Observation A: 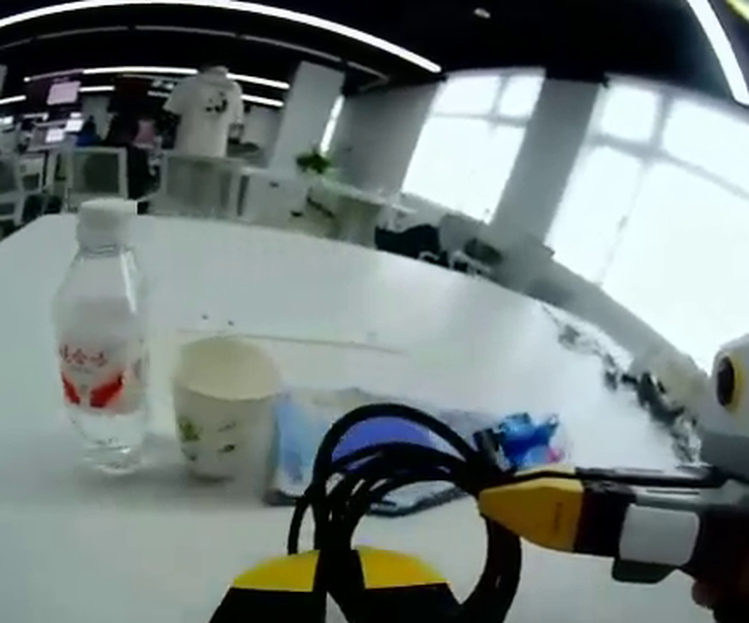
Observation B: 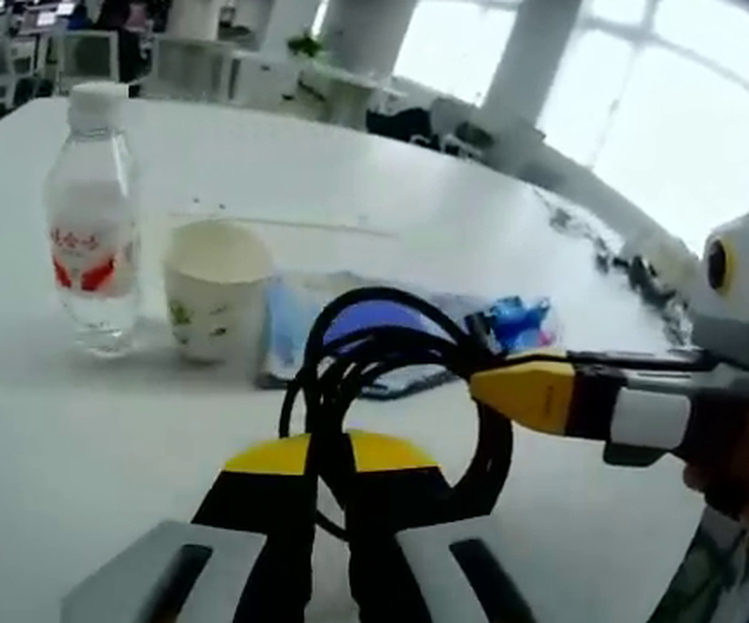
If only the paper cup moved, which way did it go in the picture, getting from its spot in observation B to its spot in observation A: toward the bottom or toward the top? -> toward the bottom
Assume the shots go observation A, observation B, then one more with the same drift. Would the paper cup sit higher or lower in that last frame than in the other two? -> higher
